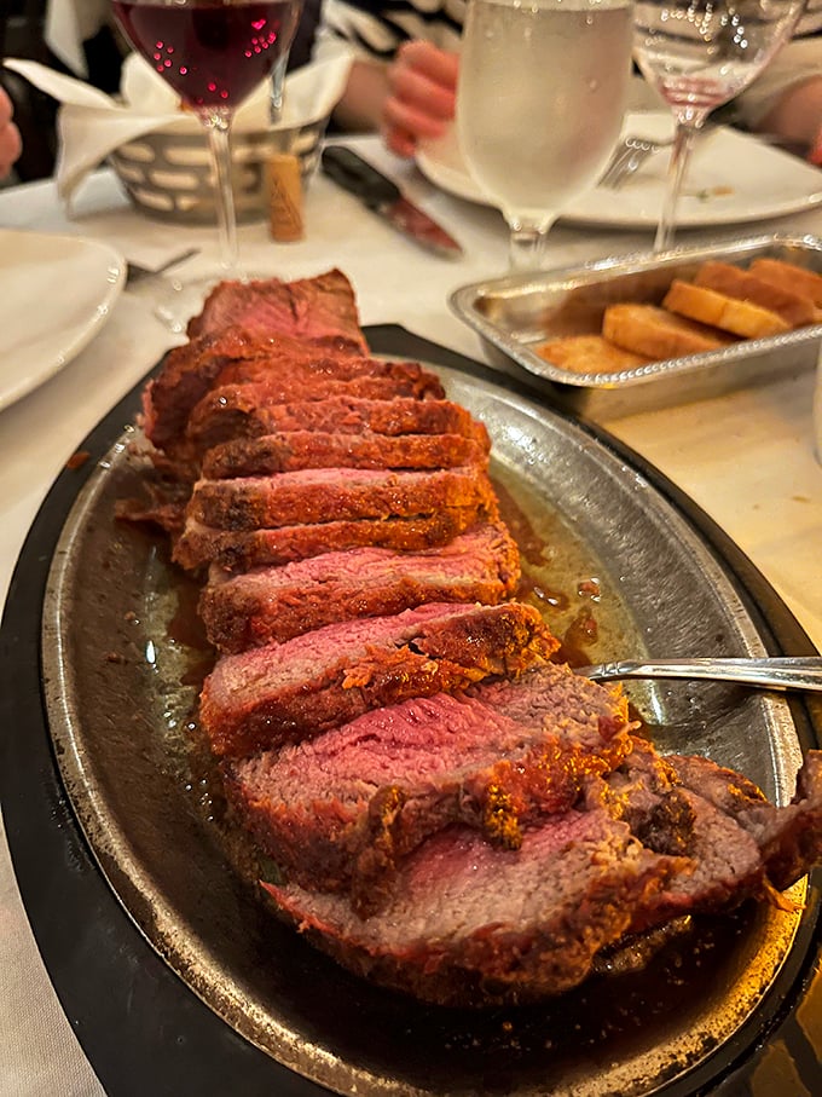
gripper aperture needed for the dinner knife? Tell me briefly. Maybe 2.1 cm.
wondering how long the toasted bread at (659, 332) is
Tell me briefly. About 6.3 cm.
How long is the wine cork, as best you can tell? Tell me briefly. around 5.0 cm
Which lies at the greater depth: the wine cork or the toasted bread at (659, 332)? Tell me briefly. The wine cork.
